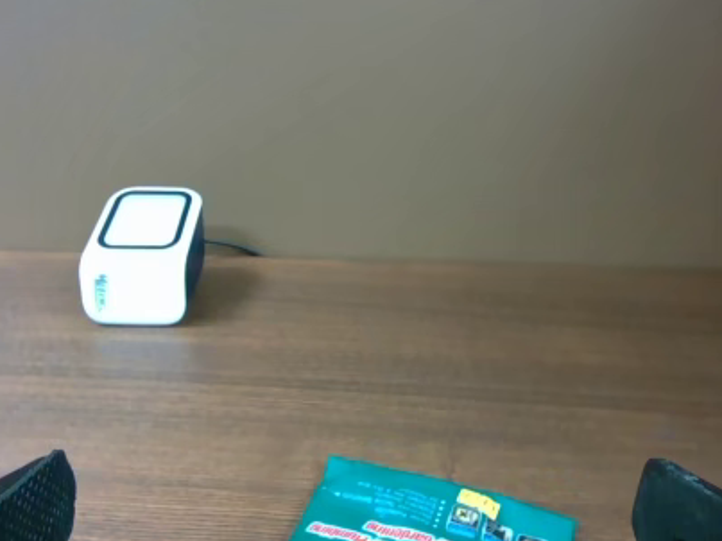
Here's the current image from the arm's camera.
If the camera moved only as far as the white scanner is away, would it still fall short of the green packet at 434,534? no
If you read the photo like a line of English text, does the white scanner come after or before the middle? before
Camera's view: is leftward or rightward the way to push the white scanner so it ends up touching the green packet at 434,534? rightward
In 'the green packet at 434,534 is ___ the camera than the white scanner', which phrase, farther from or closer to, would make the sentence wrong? farther from
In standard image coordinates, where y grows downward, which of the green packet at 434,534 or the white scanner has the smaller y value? the white scanner
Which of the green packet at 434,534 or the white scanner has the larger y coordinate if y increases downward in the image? the green packet
